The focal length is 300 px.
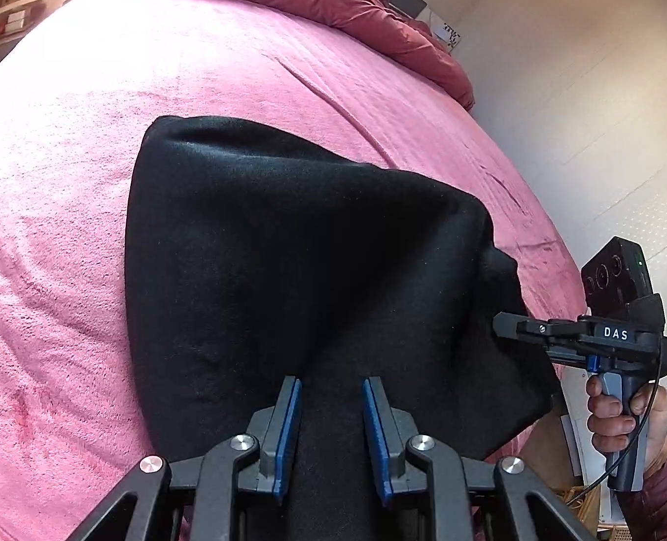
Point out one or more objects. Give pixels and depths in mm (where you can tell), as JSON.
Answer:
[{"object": "pale wall", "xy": [584, 108]}, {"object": "pink bed", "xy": [66, 255]}, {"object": "bunched red duvet", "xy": [363, 9]}, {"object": "black pants", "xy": [288, 255], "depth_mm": 150}]

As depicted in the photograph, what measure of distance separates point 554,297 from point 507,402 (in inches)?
22.24

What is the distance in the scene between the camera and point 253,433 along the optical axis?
0.079 m

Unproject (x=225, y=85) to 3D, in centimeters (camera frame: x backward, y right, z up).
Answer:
(-28.8, -12.3, 21.8)

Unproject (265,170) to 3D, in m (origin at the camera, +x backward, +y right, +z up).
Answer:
(-0.150, -0.035, 0.053)

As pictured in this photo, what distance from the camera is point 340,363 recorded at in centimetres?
15.2

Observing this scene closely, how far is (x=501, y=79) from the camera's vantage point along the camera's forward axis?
5.202 ft

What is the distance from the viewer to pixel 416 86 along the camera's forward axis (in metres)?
0.847

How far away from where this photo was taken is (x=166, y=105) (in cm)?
22.7

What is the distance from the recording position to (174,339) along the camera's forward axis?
0.387 ft

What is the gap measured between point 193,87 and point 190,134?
0.576ft

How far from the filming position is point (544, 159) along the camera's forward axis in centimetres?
144.4

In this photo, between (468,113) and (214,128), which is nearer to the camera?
(214,128)

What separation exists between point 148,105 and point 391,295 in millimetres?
275

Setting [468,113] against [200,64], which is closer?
[200,64]

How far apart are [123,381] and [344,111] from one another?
0.402 metres

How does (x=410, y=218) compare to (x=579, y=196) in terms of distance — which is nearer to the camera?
(x=410, y=218)

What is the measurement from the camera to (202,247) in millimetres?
132
